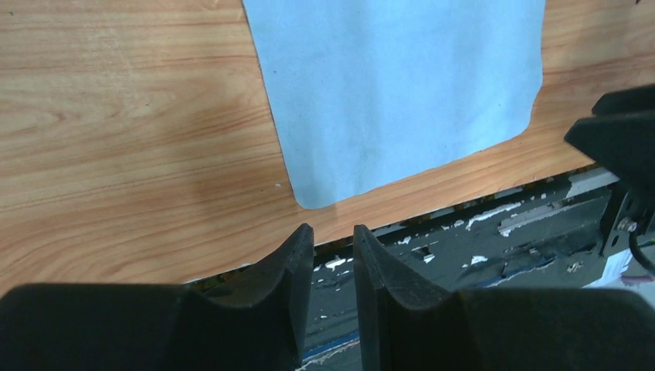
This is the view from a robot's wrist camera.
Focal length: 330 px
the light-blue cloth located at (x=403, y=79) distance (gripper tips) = 7.4 centimetres.
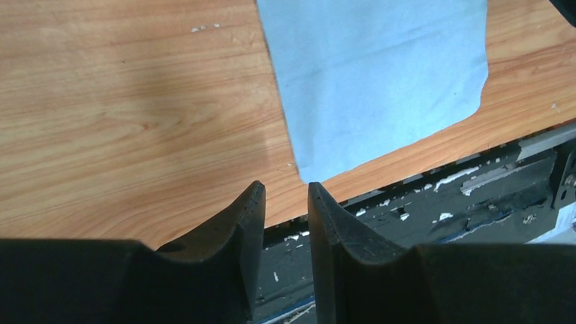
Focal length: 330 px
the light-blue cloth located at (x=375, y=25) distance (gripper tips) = 9.8 centimetres.
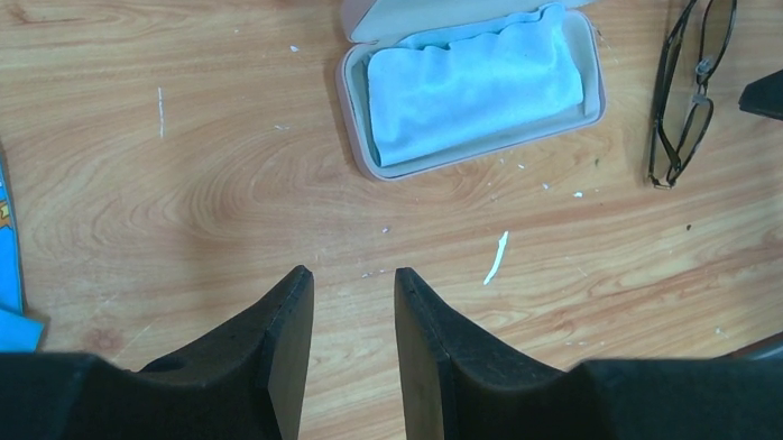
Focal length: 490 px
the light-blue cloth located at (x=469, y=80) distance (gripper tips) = 15.7 centimetres.
